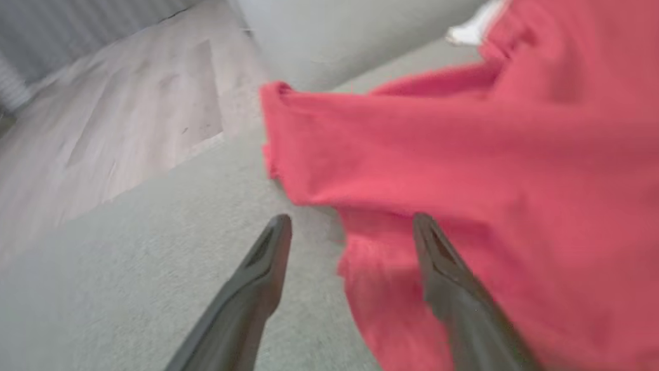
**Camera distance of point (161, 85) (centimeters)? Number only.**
169.4

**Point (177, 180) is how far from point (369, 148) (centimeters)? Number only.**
21.5

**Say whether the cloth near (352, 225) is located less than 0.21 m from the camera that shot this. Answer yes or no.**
Yes.

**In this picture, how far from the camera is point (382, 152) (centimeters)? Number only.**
16.3

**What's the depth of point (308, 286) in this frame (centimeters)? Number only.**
16.7

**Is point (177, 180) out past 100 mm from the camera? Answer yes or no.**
Yes.

